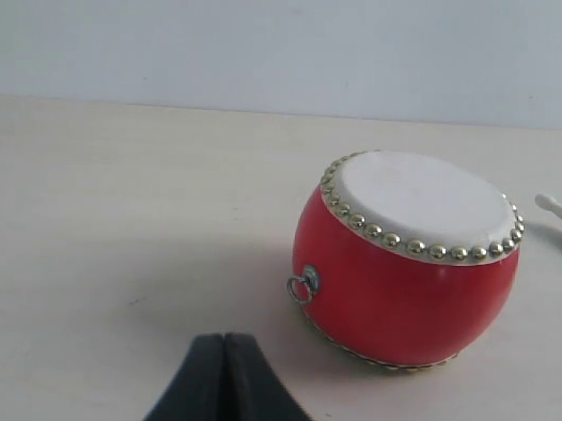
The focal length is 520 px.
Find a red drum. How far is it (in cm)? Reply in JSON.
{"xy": [406, 245], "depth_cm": 28.7}
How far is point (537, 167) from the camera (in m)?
0.621
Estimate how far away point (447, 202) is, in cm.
31.6
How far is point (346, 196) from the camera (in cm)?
31.4
